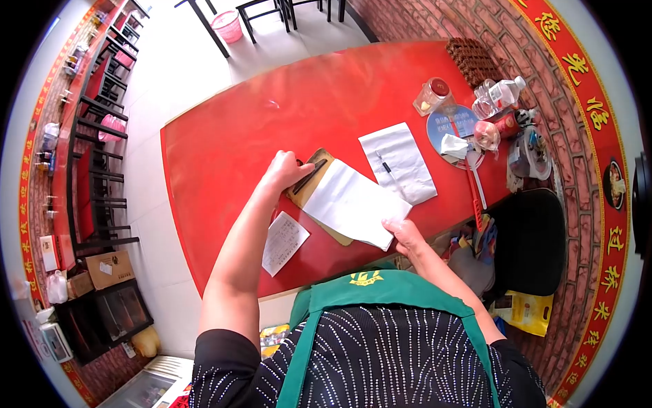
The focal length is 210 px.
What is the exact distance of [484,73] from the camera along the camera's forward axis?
467 millimetres

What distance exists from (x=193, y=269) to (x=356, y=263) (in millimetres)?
461

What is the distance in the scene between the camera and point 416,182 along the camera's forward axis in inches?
20.14

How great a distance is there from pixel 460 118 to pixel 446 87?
0.18 metres

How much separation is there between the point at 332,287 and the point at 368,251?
0.22 m

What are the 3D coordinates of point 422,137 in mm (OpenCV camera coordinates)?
(261, -179, 517)

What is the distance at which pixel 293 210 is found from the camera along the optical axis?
0.51 m

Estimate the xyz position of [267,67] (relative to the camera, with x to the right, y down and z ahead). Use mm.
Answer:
(-412, -965, 1249)

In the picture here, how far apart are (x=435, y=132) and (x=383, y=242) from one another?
1.140 ft

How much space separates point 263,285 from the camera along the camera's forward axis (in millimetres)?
491

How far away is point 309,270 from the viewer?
1.672 ft

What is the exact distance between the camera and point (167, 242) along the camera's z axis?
991mm

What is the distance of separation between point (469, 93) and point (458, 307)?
779 millimetres

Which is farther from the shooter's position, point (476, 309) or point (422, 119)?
point (422, 119)

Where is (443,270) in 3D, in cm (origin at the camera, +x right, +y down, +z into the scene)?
(22.7, 12.9, 35.3)

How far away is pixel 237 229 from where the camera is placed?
1.005ft

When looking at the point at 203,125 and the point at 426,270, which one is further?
the point at 203,125

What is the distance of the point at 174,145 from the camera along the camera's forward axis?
0.51 meters

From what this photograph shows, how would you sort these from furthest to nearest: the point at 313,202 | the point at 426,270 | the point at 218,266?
the point at 313,202 → the point at 426,270 → the point at 218,266

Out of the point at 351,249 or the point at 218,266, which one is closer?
the point at 218,266

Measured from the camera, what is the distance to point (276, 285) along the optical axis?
498 millimetres

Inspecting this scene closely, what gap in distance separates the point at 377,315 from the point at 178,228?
587 mm

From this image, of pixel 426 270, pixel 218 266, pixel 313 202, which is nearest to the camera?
pixel 218 266
